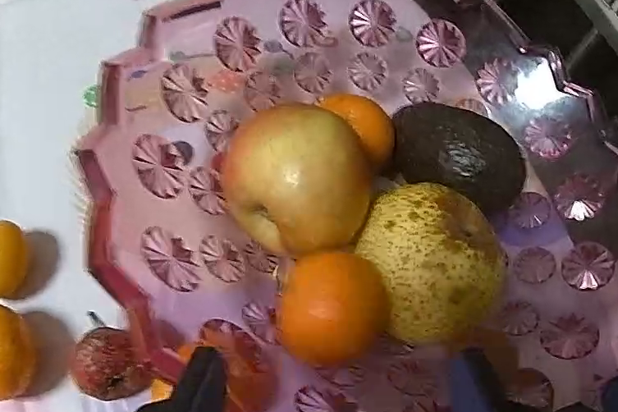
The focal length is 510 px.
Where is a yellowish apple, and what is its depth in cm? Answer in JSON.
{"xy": [295, 174], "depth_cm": 19.2}
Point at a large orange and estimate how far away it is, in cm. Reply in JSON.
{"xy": [332, 314], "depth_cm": 17.9}
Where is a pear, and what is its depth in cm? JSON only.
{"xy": [437, 255], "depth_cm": 19.3}
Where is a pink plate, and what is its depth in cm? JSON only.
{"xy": [304, 29], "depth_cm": 26.6}
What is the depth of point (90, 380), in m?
0.18
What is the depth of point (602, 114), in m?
0.26
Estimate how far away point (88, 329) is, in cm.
20.9
